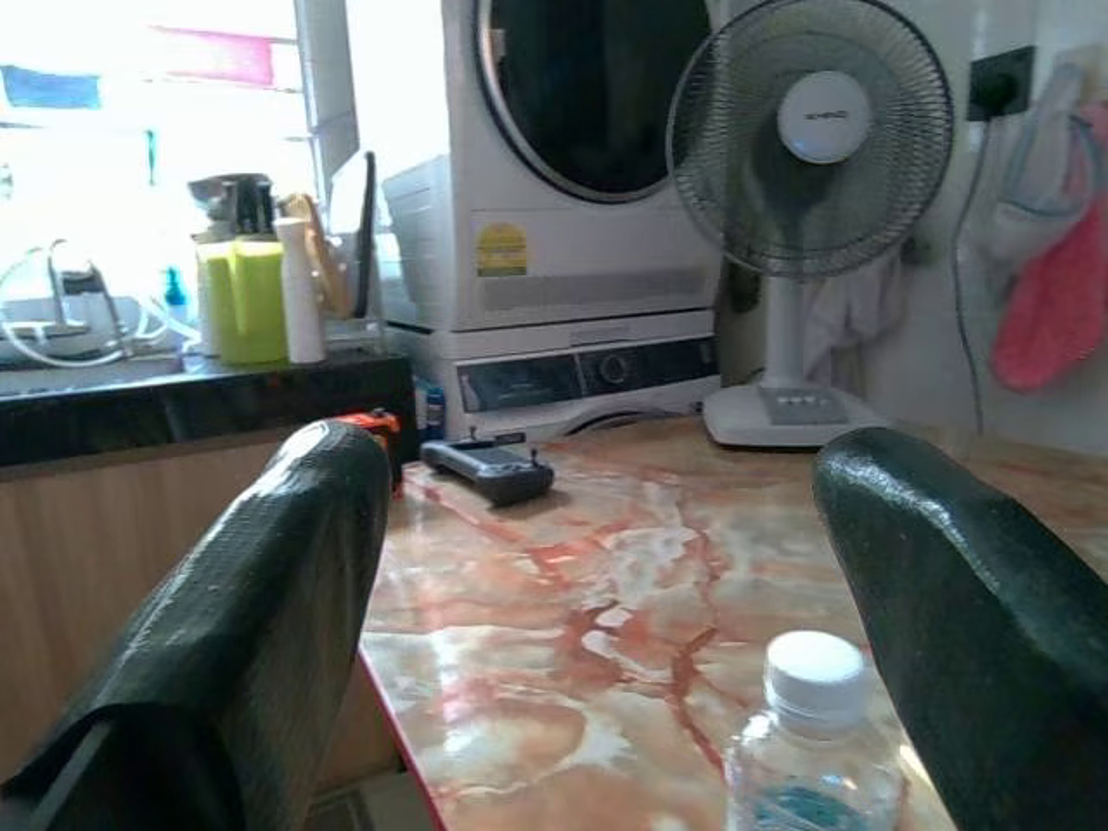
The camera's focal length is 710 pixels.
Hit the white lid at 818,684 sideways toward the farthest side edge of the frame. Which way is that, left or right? Left
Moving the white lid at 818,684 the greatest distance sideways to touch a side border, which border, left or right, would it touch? Left
